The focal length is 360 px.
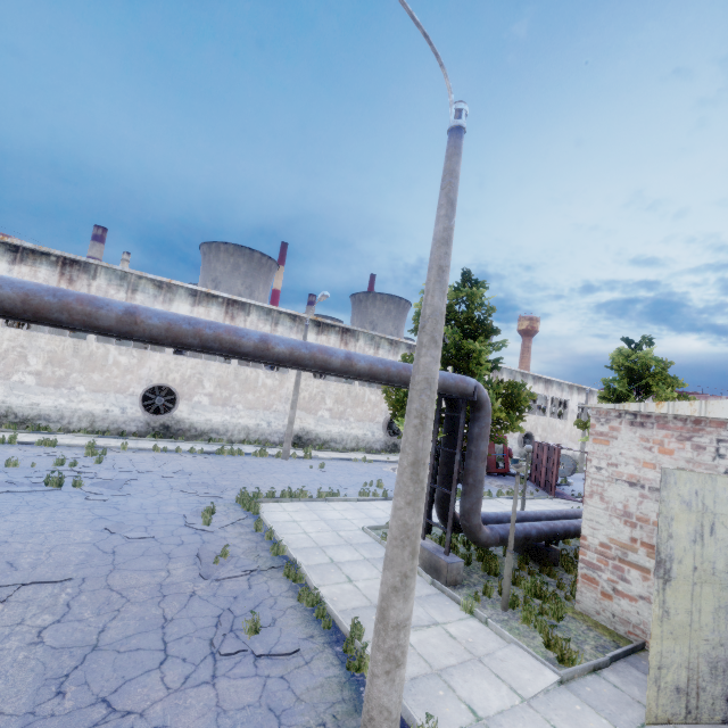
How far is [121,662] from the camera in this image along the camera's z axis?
212 inches

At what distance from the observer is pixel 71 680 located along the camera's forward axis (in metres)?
4.96

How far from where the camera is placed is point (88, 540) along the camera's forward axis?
8852 millimetres

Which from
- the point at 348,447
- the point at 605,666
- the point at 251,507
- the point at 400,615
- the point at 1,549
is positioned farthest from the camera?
the point at 348,447

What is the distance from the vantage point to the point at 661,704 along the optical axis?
18.3ft

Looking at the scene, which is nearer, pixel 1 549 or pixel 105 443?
pixel 1 549

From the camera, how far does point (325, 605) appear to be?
24.4ft

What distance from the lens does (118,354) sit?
2203 cm

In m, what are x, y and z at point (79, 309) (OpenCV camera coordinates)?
(-4.39, -0.83, 5.61)

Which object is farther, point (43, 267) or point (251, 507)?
point (43, 267)

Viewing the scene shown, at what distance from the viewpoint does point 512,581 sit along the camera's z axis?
9.79 m

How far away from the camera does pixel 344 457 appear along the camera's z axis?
25422 millimetres

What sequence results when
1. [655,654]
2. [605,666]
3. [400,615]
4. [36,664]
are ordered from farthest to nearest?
[605,666], [655,654], [36,664], [400,615]

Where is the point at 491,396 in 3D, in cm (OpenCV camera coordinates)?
(420, 106, 1194)

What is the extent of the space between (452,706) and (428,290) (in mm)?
6214

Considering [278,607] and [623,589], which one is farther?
[623,589]

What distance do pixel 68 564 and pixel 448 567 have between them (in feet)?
28.1

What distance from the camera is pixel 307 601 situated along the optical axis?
7477 mm

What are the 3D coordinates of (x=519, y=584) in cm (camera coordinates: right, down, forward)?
(412, 584, 966)

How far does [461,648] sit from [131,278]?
977 inches

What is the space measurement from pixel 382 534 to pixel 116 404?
1898 centimetres

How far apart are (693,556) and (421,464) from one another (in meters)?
4.94

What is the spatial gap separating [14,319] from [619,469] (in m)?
12.7
